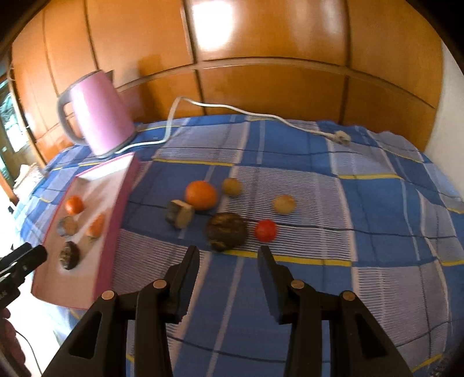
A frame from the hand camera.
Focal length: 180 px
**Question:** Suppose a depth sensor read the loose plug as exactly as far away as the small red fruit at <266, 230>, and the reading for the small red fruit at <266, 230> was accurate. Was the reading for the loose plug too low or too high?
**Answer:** too low

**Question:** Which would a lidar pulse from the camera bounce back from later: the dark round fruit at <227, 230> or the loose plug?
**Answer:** the loose plug

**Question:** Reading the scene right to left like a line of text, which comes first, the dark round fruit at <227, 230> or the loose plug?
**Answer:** the loose plug

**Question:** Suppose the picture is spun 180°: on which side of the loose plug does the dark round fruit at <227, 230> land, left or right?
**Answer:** right

